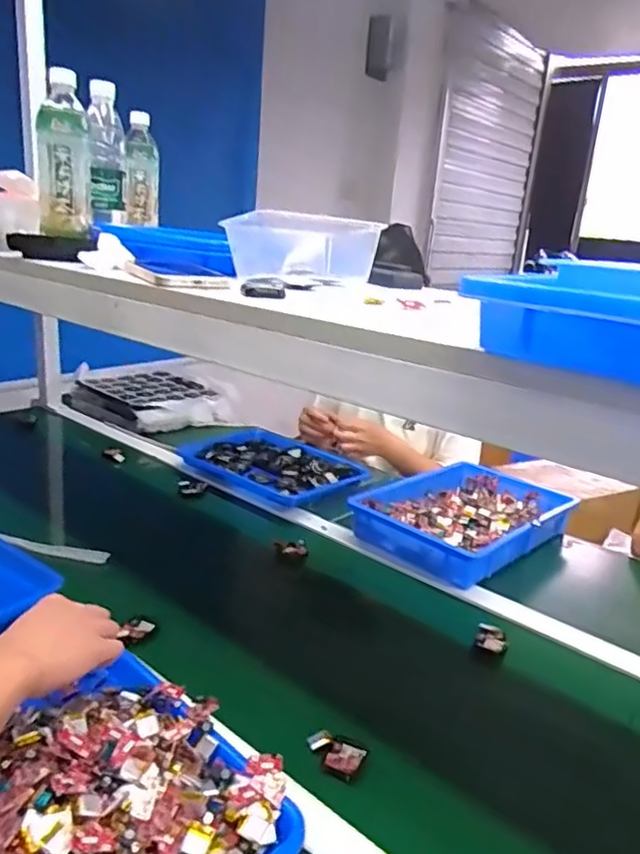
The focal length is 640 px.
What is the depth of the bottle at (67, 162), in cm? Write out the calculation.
Endpoints: (59, 67), (67, 238)
Physical size ≈ 21.7 cm
Size in the image = √((67 - 59)² + (238 - 67)²) = 171 px
Depth = focal length × physical size / size in the image = 640 × 21.7 / 171 = 81.2 cm
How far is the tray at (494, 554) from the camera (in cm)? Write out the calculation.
Endpoints: (348, 505), (578, 502)
Physical size ≈ 40.6 cm
Size in the image = √((578 - 348)² + (505 - 502)²) = 230 px
Depth = focal length × physical size / size in the image = 640 × 40.6 / 230 = 113.0 cm
